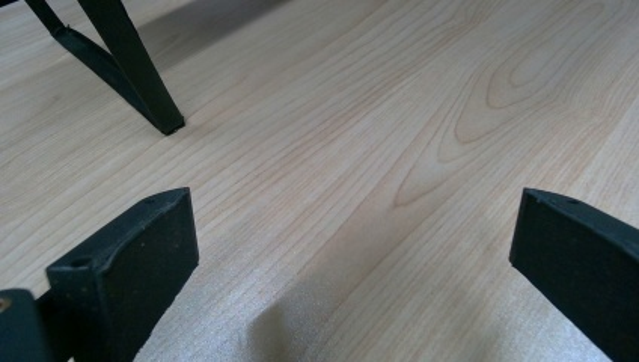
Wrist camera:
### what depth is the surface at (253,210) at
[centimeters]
17.8 cm

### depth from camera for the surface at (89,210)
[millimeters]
189 mm

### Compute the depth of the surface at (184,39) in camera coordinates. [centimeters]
30.6 cm

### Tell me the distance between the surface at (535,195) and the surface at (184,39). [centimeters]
31.8 cm

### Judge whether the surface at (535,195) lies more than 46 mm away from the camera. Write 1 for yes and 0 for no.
1

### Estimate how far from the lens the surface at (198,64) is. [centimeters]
27.6 cm

